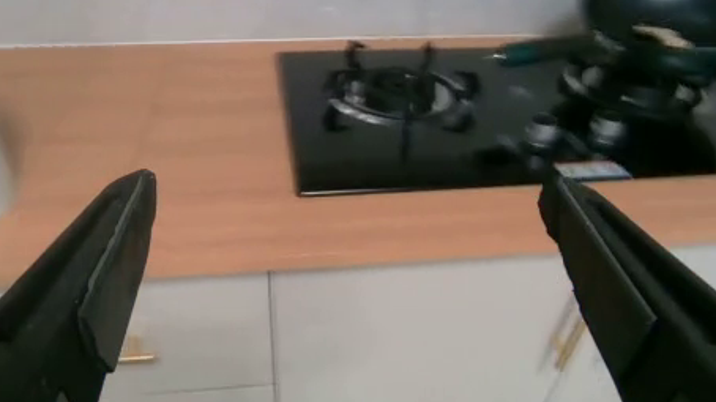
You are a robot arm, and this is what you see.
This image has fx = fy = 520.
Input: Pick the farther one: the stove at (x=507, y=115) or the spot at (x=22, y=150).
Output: The stove at (x=507, y=115)
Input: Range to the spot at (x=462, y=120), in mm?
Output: 706 millimeters
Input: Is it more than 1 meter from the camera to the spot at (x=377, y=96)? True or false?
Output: False
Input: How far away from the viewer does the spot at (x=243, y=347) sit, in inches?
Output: 22.9 inches
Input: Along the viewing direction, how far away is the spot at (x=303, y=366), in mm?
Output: 631 millimeters
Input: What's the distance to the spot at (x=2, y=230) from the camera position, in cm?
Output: 47.7 centimeters
